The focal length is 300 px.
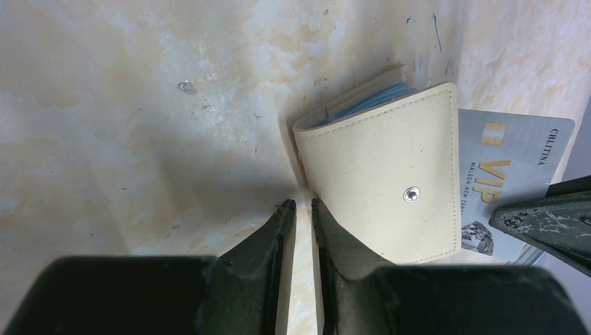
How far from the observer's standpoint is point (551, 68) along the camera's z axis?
29.7cm

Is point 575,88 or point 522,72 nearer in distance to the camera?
point 522,72

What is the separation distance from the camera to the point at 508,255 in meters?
0.164

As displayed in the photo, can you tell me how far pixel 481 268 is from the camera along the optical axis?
0.033 meters

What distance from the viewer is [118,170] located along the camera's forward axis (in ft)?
0.337

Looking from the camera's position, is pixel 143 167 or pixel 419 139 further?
pixel 419 139

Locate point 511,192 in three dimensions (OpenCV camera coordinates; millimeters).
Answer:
(106, 12, 150)

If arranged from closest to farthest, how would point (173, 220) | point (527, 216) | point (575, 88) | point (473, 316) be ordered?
point (473, 316)
point (173, 220)
point (527, 216)
point (575, 88)

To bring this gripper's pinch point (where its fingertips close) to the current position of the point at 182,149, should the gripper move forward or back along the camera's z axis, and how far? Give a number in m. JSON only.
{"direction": "back", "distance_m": 0.036}

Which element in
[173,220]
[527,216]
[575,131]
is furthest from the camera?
[575,131]

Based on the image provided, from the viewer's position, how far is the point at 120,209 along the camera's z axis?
0.107 meters

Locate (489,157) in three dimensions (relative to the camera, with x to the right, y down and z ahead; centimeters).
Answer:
(9.4, -0.5, 14.9)

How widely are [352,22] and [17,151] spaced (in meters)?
0.133

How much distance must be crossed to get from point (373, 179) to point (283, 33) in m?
0.076

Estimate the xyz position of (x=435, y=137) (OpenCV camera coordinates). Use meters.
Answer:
(0.062, -0.013, 0.137)

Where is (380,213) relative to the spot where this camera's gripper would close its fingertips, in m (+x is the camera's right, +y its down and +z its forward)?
(0.040, 0.004, 0.003)

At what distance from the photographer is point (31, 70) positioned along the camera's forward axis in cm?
8.2

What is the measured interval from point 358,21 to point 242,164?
3.37 inches

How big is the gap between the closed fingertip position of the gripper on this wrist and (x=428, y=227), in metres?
0.071

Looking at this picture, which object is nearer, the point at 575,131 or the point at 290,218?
the point at 290,218

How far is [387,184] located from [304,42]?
0.075 meters

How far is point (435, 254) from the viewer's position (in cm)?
16.9

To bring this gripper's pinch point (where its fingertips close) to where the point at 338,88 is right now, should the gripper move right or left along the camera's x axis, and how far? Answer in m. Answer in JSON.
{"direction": "right", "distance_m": 0.018}

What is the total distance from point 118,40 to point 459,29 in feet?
0.623

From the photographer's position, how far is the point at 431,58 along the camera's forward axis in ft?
0.595

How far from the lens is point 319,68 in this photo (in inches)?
5.38

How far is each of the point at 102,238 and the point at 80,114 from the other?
0.146ft
